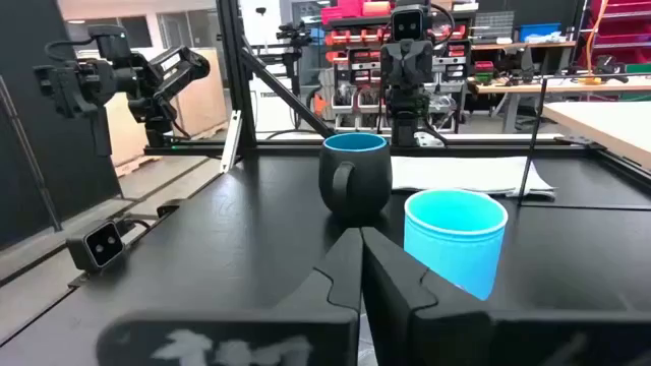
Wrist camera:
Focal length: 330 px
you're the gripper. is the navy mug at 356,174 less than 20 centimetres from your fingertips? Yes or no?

no

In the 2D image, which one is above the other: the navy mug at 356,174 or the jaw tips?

The navy mug at 356,174 appears above the jaw tips in the 2D image.

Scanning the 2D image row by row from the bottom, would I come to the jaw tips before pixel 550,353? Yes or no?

No.

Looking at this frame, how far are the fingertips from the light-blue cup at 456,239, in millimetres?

The light-blue cup at 456,239 is 179 millimetres away.

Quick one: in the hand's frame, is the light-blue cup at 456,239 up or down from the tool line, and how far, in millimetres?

Move the gripper 77 millimetres down.

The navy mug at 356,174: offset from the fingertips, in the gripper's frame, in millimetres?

Move the gripper 27 millimetres right, 80 millimetres down and 304 millimetres forward.

